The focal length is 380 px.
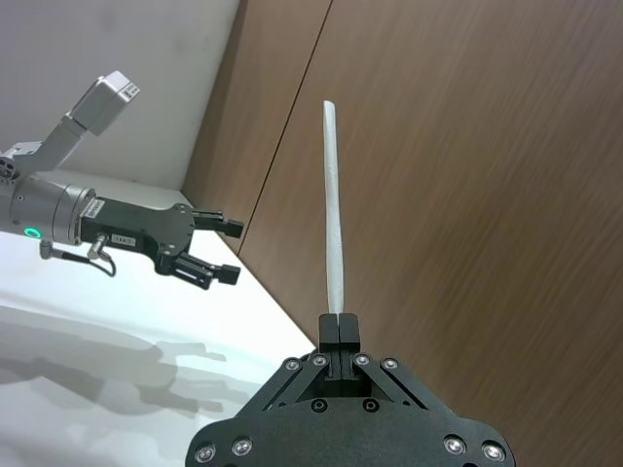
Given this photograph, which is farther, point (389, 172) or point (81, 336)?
point (389, 172)

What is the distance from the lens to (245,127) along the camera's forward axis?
0.817 meters

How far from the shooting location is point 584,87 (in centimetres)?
36.0

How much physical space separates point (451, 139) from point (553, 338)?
9.57 inches

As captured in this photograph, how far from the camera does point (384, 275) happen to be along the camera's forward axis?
0.516 m

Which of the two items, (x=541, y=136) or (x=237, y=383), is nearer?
(x=541, y=136)

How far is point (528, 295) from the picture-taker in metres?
0.382

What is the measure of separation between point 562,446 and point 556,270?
161 mm

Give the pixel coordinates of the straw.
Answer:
[333,215]

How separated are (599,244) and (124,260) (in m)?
0.621

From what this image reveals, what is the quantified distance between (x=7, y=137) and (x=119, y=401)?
702 mm

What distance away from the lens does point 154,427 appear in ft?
1.196

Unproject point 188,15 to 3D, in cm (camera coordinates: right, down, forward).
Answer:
(-27.7, -48.5, 83.9)

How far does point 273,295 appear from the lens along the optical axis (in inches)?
27.48

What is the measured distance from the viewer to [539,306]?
37.2 cm

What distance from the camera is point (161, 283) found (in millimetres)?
589

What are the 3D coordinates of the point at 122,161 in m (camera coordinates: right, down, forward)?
(-0.466, -0.175, 0.927)

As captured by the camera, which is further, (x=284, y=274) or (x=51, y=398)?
(x=284, y=274)
